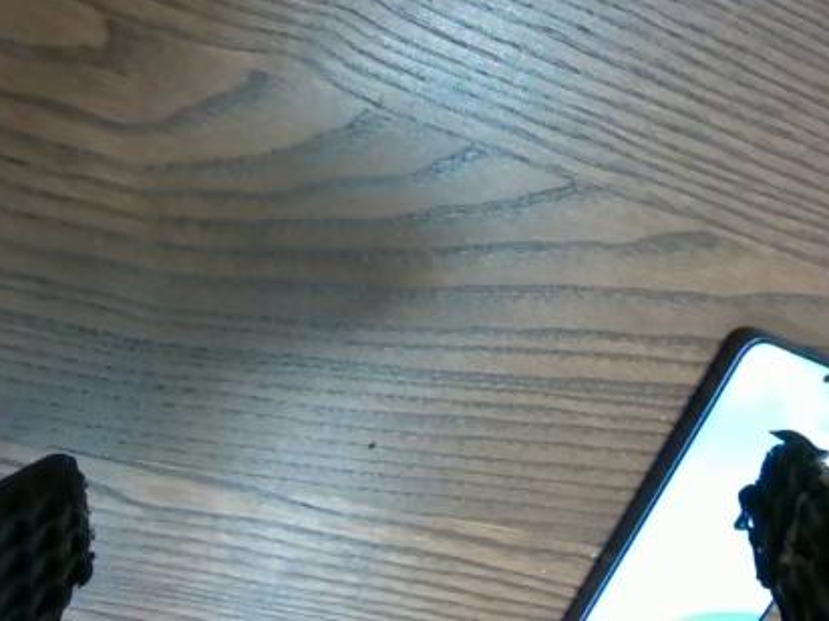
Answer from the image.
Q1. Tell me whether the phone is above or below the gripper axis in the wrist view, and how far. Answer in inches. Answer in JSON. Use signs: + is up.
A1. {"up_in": -5.5}

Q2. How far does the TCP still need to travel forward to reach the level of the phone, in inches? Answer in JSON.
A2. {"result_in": 3.7}

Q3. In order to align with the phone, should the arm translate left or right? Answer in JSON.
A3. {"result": "right"}

